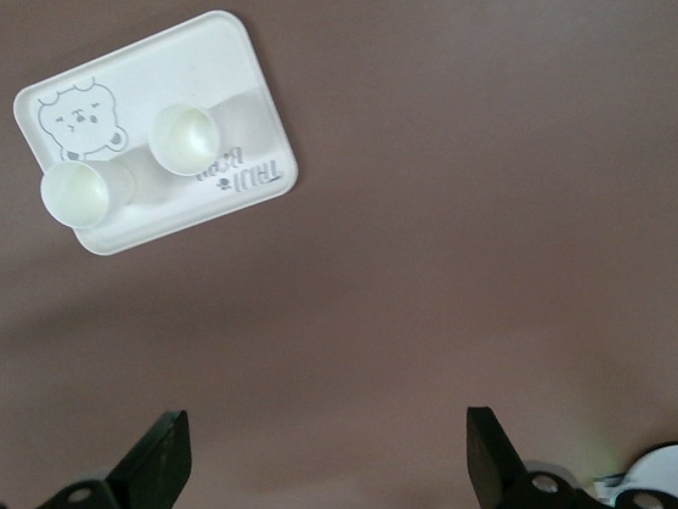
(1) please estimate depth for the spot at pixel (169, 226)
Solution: 62 cm
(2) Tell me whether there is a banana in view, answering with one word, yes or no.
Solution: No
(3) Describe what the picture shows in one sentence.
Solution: Two white cups sit on a white tray with a cartoon bear drawing, on a plain brown surface, with two black gripper jaws at the bottom edge.
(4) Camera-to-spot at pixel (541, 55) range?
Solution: 51 cm
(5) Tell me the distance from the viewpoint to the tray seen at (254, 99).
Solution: 56 cm
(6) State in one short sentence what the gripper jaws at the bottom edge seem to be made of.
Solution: They seem to be made of black plastic or coated metal.
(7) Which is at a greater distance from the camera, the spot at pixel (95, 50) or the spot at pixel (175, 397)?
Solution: the spot at pixel (175, 397)
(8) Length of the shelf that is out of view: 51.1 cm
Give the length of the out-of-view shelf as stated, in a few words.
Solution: 51.1 cm
